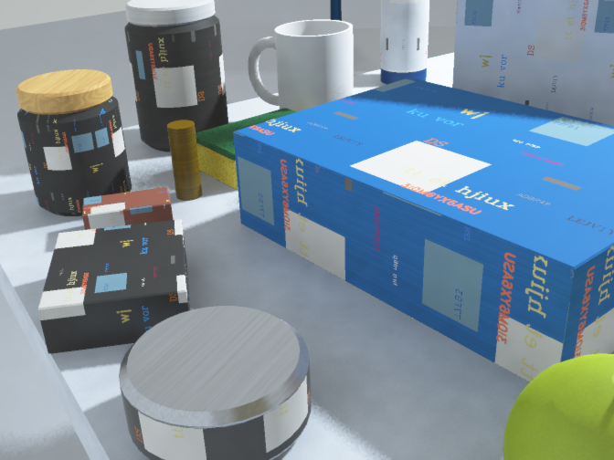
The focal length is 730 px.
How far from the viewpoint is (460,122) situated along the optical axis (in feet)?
1.572

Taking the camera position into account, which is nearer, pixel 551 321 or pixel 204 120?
pixel 551 321

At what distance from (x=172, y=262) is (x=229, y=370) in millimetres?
114

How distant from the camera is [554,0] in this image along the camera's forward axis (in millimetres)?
520

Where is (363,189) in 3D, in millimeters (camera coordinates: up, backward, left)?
(22, -400, -31)

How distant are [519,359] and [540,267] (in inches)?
2.08

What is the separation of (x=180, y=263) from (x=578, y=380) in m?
0.229

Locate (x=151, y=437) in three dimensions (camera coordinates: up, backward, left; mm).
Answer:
(-86, -300, 65)

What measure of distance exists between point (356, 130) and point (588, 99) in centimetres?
18.6

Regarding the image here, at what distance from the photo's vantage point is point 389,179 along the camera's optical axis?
0.402m

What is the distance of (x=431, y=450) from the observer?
1.035 ft

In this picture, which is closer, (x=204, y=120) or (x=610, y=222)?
(x=610, y=222)

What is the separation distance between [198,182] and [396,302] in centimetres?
21.0

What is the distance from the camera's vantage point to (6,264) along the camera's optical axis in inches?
18.70

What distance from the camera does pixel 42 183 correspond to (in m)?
0.524

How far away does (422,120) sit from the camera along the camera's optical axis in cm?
48.5

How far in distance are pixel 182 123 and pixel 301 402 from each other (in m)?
0.286

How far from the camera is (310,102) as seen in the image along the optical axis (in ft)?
2.113

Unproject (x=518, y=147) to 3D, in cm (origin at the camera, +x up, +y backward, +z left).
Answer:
(4.9, -43.6, -12.5)

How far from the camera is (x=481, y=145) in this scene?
44.1 centimetres
